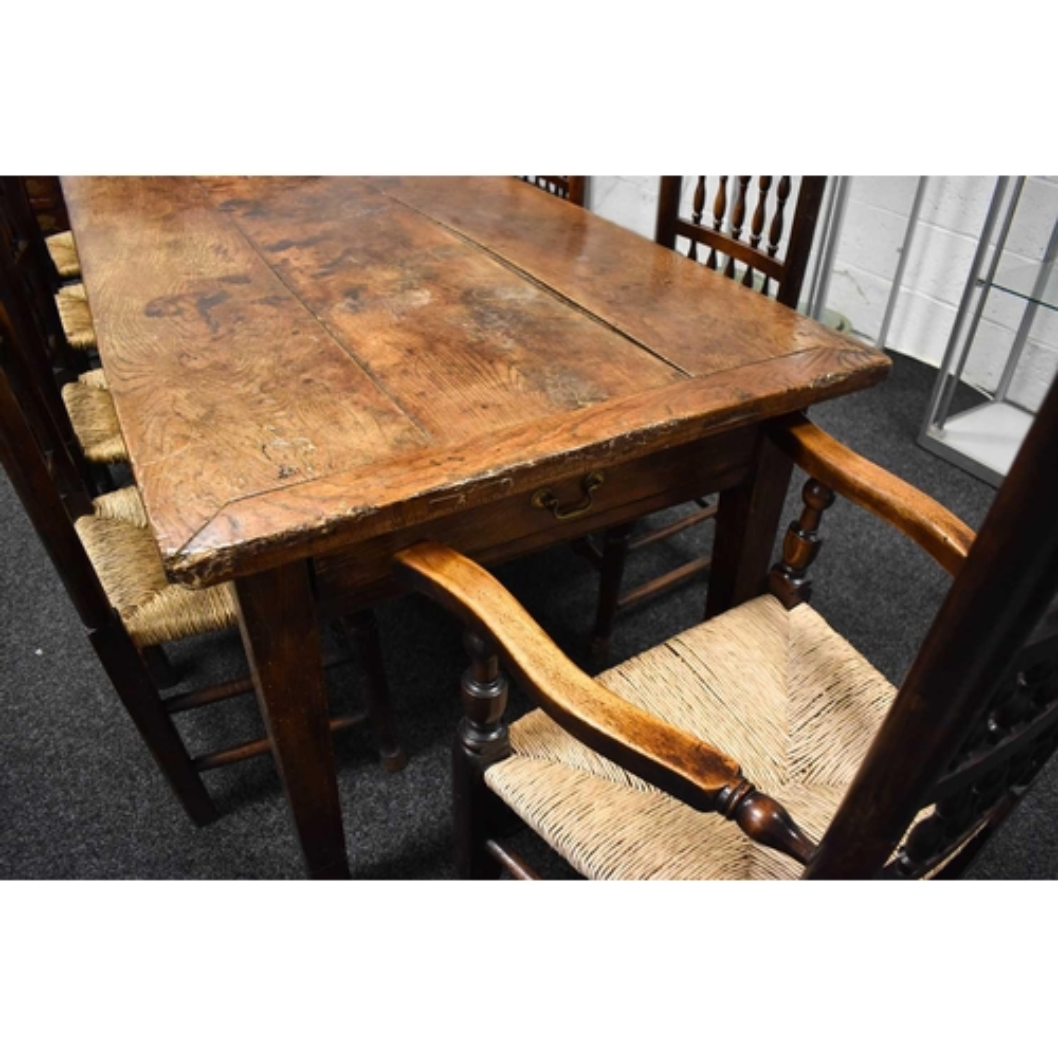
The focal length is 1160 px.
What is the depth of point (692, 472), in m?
1.25
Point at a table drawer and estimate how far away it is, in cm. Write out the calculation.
Location: (542, 517)
Edge pixels: (318, 585), (750, 449)
Span in the image = sqrt((750 - 318)^2 + (585 - 449)^2) = 453 px
Physical span: about 45.7 cm
Distance from the camera = focal length * physical span / span in the image = 1160 * 45.7 / 453 = 117.0 cm
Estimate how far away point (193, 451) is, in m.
1.07
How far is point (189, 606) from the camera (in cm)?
130.7
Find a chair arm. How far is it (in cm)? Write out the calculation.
Location: (597, 703)
Edge pixels: (403, 551), (805, 860)
Span in the image = sqrt((805 - 403)^2 + (860 - 551)^2) = 507 px
Physical span: about 40.9 cm
Distance from the camera = focal length * physical span / span in the image = 1160 * 40.9 / 507 = 93.6 cm
